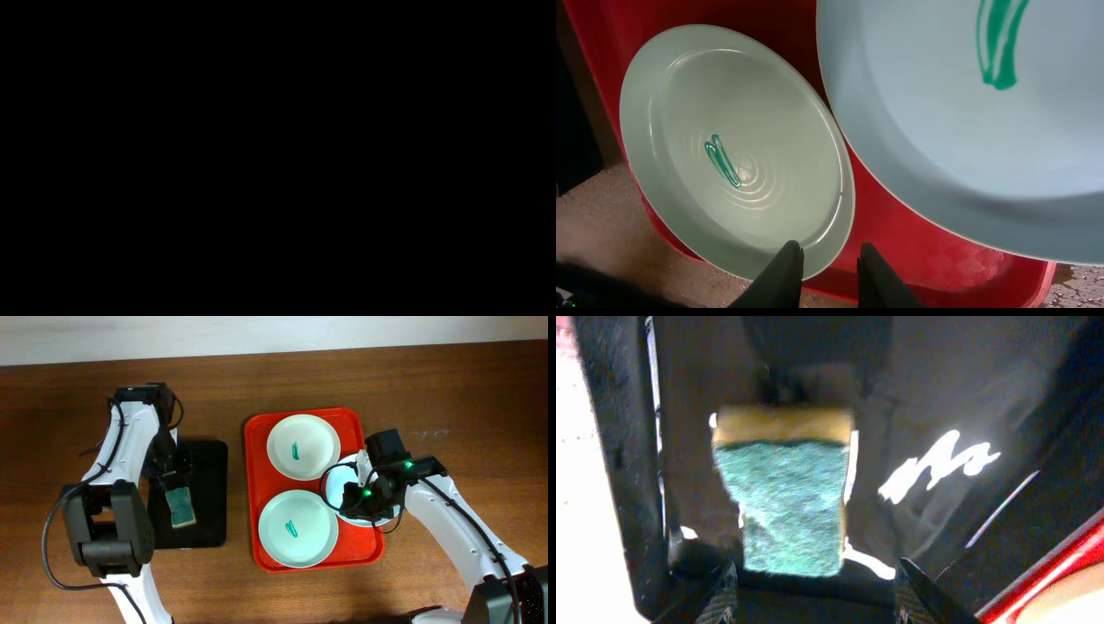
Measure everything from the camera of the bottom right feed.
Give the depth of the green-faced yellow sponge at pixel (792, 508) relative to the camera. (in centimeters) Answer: 14.7
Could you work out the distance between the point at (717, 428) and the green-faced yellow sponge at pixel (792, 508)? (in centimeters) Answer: 4.8
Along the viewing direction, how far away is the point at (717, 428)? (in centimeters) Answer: 13.3
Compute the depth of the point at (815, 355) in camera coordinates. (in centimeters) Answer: 12.7
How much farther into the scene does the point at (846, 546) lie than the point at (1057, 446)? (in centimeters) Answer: 5.6
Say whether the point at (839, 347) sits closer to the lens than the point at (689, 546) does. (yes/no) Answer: Yes
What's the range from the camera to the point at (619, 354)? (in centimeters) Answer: 10.4
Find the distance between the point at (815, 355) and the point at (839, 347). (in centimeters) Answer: 1.0
